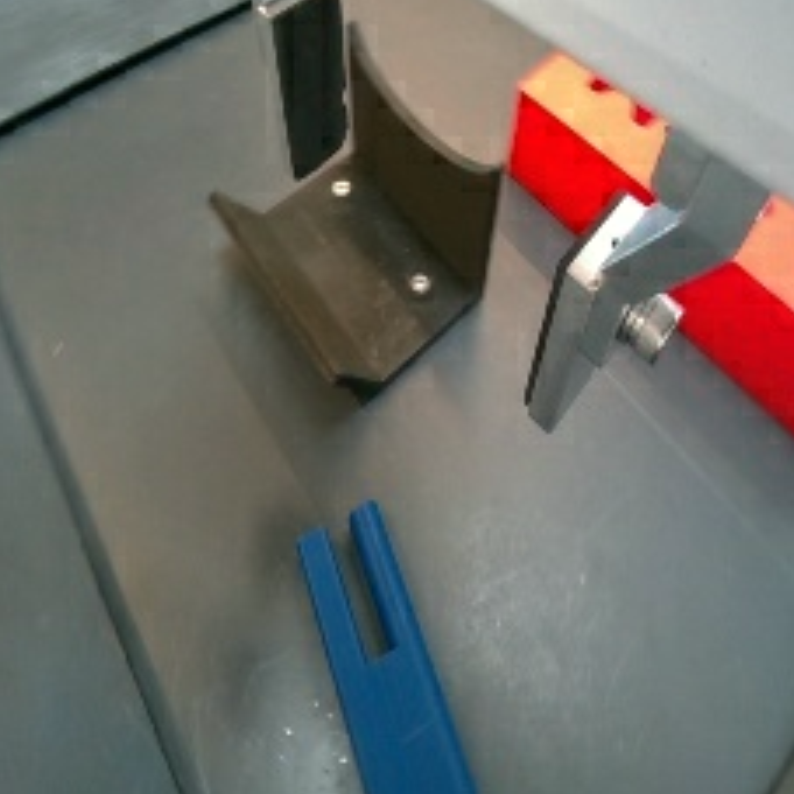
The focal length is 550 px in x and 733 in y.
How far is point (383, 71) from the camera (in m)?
0.41
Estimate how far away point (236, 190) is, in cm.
35.7
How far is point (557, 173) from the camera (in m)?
0.33
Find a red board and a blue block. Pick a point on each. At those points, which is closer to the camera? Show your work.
Red board: pixel (778, 320), depth ≈ 26.2 cm
Blue block: pixel (407, 746), depth ≈ 20.8 cm
Compare the depths: 20.8 < 26.2
Closer to the camera: blue block
